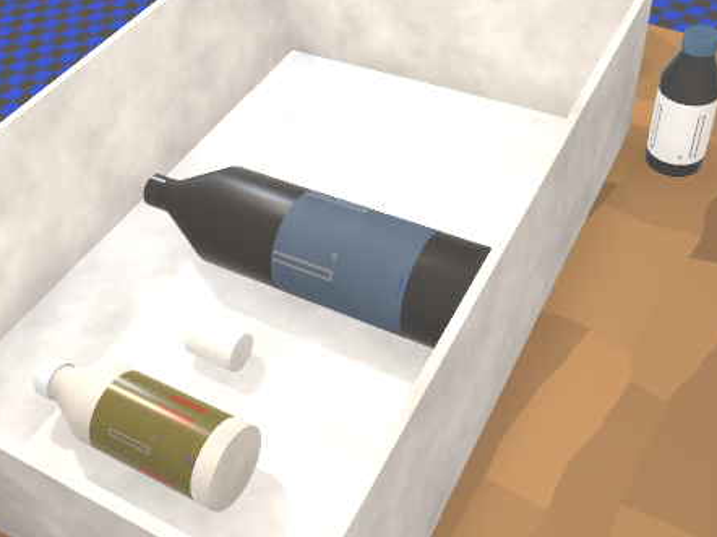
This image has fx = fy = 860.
### Estimate the distance from the camera to the cylinder at (218,343). Tell me briefly.
Close to 67.5 centimetres.

### Of the bottle at (323,249) and the spot at pixel (409,164), is the latter farther from the camera? Reply YES or NO.
YES.

### Estimate how far from the lens the spot at pixel (252,339) is. Tell me briefly.
The spot at pixel (252,339) sits about 69.4 centimetres away.

### Looking at this photo, what's the depth of the spot at pixel (130,412)? Tell me briefly.
Maybe 60.2 centimetres.

### Tell me if the spot at pixel (103,206) is nearer to the camera than 40 centimetres. Reply YES or NO.
NO.

### The spot at pixel (232,430): less than 140 centimetres from camera? Reply YES or NO.
YES.

### How far does the camera sit from the spot at pixel (312,323)? Tell me briefly.
That's 72.0 centimetres.

### Where along the depth axis is the spot at pixel (234,395), counting from the camera? Tell me briefly.
67.8 centimetres from the camera.

